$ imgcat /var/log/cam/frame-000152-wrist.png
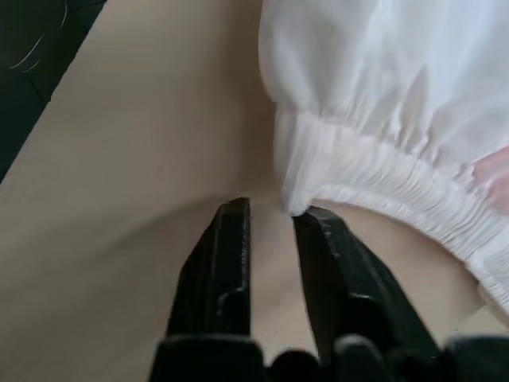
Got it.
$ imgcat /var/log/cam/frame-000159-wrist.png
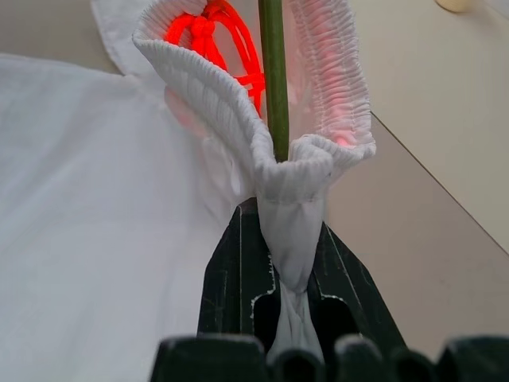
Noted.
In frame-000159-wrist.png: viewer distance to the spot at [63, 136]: 23.5 centimetres
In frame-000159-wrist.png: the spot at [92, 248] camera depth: 19.8 centimetres
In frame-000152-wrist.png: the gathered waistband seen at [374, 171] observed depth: 9.4 centimetres
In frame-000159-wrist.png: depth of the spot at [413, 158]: 31.6 centimetres
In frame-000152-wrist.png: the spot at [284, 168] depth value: 8.2 centimetres
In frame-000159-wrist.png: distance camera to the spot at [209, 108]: 9.1 centimetres
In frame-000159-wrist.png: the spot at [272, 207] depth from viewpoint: 6.5 centimetres
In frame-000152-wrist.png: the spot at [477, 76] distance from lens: 9.3 centimetres
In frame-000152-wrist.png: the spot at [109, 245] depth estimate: 10.1 centimetres
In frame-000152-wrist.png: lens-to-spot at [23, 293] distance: 9.6 centimetres
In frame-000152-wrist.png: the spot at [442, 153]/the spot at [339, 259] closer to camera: The spot at [339, 259]
